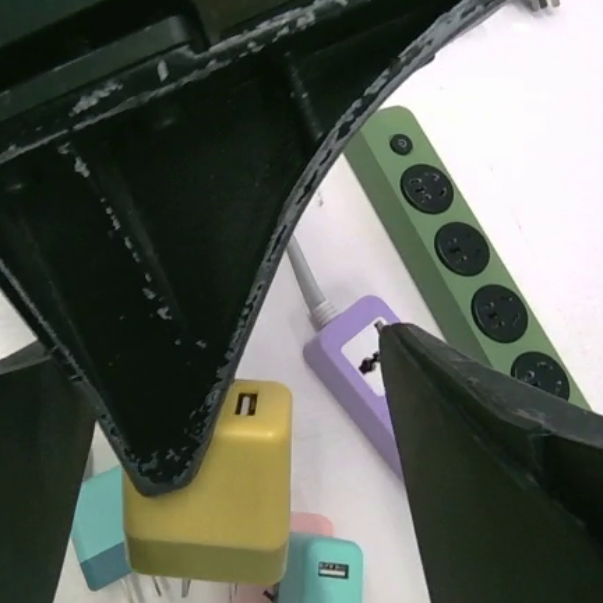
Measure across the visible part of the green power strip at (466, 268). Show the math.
Physical size: about 5.2 cm
Edge pixels: (423, 295), (495, 251)
Apparent size = sqrt((495 - 423)^2 + (295 - 251)^2) = 84 px
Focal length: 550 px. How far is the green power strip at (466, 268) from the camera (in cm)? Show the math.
Distance = focal length * physical size / apparent size = 550 * 5.2 / 84 = 34.0 cm
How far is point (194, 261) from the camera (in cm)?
10.2
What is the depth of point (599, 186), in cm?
42.1
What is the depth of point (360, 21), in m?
0.09
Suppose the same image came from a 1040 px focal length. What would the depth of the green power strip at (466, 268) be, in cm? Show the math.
Distance = focal length * physical size / apparent size = 1040 * 5.2 / 84 = 64.4 cm
